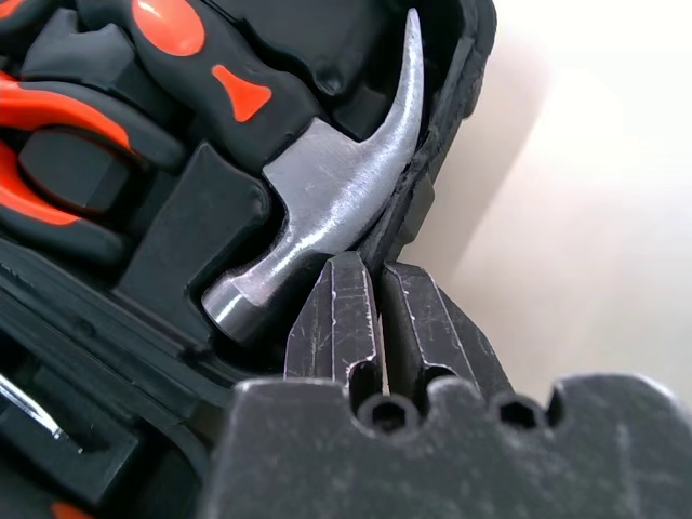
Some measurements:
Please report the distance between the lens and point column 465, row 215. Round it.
About 14 cm.
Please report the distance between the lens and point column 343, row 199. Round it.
About 11 cm.
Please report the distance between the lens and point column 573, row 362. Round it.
About 12 cm.
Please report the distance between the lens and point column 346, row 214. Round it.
About 11 cm.
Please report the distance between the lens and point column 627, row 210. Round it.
About 13 cm.
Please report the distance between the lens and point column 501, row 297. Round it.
About 13 cm.
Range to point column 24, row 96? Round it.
Around 13 cm.
